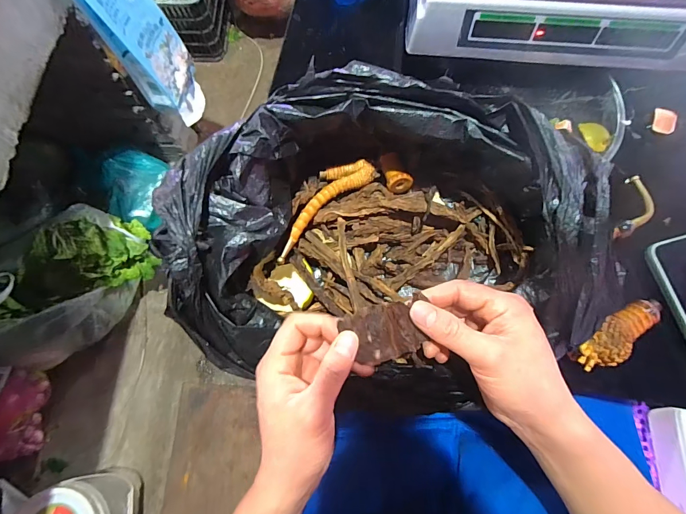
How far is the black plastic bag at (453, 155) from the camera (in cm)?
31.1
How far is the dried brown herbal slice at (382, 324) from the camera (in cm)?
27.1
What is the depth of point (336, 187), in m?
0.346
